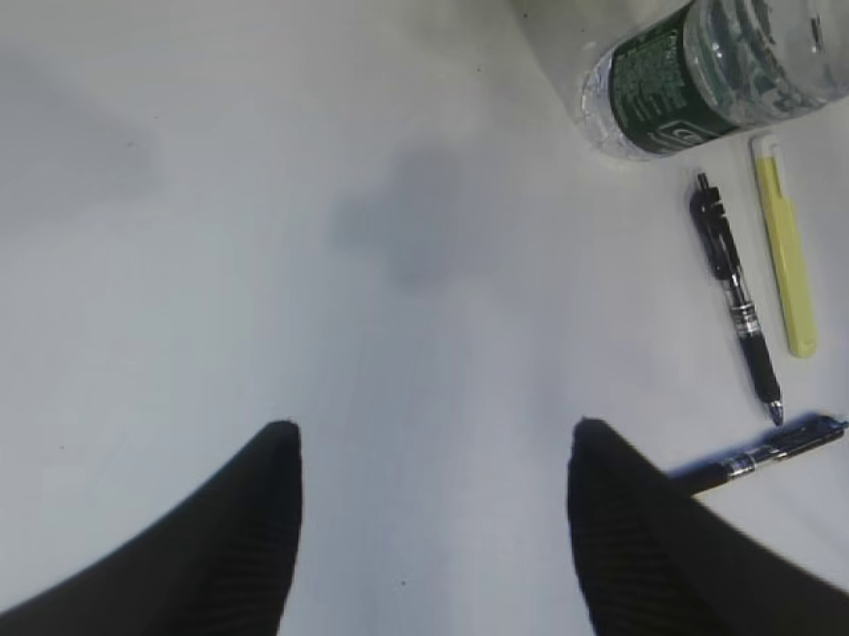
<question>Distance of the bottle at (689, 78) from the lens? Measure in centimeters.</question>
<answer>25.5 cm</answer>
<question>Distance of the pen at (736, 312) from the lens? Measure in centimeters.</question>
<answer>35.6 cm</answer>
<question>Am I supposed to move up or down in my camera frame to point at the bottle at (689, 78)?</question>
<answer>up</answer>
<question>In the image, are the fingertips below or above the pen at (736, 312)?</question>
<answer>below</answer>
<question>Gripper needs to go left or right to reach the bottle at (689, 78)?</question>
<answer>right</answer>
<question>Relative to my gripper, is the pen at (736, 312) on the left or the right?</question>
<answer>right</answer>
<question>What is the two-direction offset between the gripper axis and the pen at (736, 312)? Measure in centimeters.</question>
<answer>right by 16.5 cm, down by 6.3 cm</answer>
